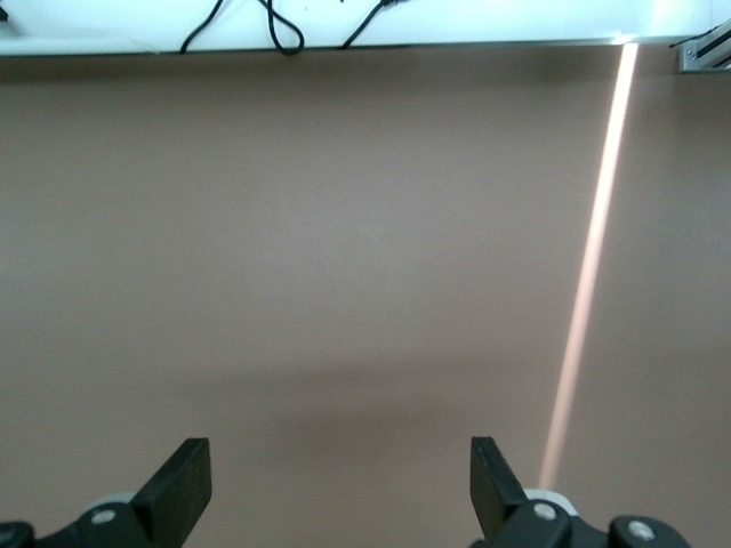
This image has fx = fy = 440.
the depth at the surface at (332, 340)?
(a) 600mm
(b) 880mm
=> a
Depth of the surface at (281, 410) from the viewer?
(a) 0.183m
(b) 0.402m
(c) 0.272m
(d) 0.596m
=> d
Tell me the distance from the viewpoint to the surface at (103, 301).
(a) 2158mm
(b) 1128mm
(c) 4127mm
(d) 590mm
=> d
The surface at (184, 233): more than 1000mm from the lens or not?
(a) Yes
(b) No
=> b
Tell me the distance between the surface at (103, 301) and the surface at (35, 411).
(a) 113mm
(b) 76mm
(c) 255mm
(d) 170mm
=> d
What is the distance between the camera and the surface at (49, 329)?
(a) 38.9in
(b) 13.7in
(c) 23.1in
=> c
